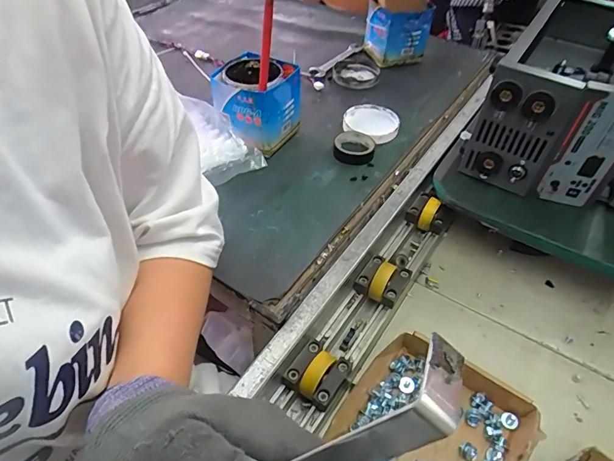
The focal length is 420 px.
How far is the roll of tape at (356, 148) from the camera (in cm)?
61.5
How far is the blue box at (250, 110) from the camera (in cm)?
60.6
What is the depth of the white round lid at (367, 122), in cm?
65.8
